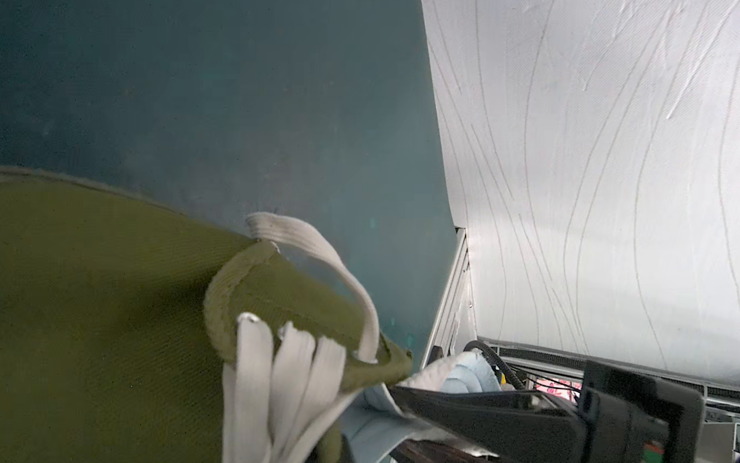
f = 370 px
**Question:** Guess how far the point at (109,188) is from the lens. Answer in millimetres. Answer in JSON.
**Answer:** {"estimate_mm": 116}

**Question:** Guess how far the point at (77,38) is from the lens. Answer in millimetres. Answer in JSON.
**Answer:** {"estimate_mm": 108}

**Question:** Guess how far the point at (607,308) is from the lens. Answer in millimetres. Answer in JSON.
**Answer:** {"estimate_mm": 636}

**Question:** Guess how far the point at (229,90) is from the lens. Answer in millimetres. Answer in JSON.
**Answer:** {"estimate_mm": 166}

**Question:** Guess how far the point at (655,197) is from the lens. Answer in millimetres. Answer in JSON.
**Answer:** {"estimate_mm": 507}

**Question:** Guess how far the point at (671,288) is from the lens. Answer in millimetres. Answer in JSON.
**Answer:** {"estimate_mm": 578}

